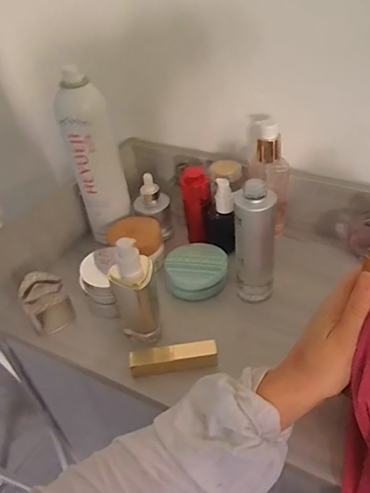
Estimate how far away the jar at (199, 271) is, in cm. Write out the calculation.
Edge pixels: (164, 271), (228, 271)
Actual size: about 7.6 cm
Size in the image = 228 - 164 = 64 px
Focal length: about 420 px
Distance = focal length * actual size / size in the image = 420 * 7.6 / 64 = 49.9 cm
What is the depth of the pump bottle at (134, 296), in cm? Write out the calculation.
Edge pixels: (126, 237), (142, 341)
Actual size: about 10.3 cm
Size in the image = sqrt((142 - 126)^2 + (341 - 237)^2) = 105 px
Distance = focal length * actual size / size in the image = 420 * 10.3 / 105 = 41.2 cm
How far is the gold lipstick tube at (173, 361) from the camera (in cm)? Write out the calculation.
Edge pixels: (128, 364), (217, 351)
Actual size: about 9.0 cm
Size in the image = sqrt((217 - 128)^2 + (364 - 351)^2) = 90 px
Distance = focal length * actual size / size in the image = 420 * 9.0 / 90 = 42.0 cm
